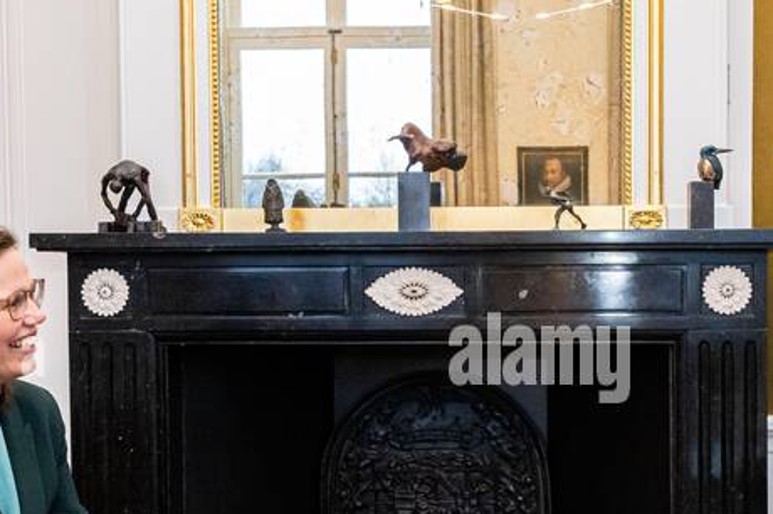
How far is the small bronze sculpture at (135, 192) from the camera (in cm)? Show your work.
Endpoints: (131, 160), (131, 233)
Physical size: about 17.0 cm
Size in pixels = 233 - 160 = 73 px
Focal length: about 1580 px
Depth = focal length * physical size / size in pixels = 1580 * 17.0 / 73 = 367.9 cm
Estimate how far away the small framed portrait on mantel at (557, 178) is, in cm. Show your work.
Endpoints: (517, 175), (588, 175)
Physical size: about 17.6 cm
Size in pixels = 588 - 517 = 71 px
Depth = focal length * physical size / size in pixels = 1580 * 17.6 / 71 = 391.7 cm
